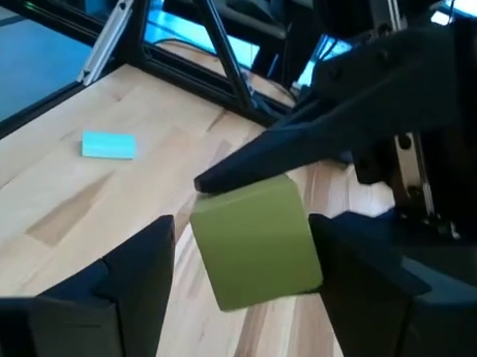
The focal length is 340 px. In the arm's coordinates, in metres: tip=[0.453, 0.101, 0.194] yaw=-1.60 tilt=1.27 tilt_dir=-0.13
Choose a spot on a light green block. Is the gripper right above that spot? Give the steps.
Light green block: pixel (255, 244)
Where the gripper would land: (246, 229)
Gap right in the image ≈ -0.001 m
Gap up in the image ≈ -0.012 m
Image right, in the arm's axes = (cos(yaw), sin(yaw)) = (cos(-1.60), sin(-1.60)) = (-0.029, -1.000)
Image up, in the arm's axes = (-sin(yaw), cos(yaw)) = (1.000, -0.029)
Move = gap right * image right + gap up * image up = -0.001 * (-0.029, -1.000) + (-0.012) * (1.000, -0.029) = (-0.012, 0.001) m
Goal = tip + move = (0.453, 0.101) + (-0.012, 0.001) = (0.441, 0.102) m
Length of the move = sqrt((-0.012)^2 + 0.001^2) = 0.012 m
Lined up (within 0.02 m)? 0.012 < 0.02, so yes
